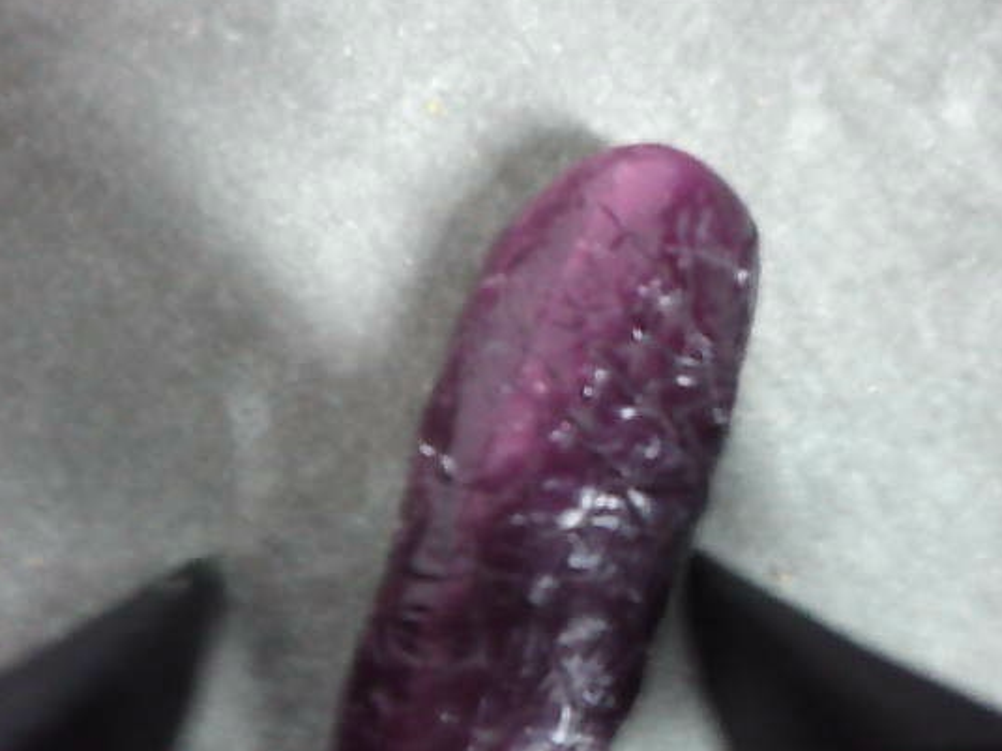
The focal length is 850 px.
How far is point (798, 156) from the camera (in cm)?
15.1
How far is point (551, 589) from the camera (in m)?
0.11
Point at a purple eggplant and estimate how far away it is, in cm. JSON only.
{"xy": [575, 422], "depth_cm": 10.6}
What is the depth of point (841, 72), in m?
0.15
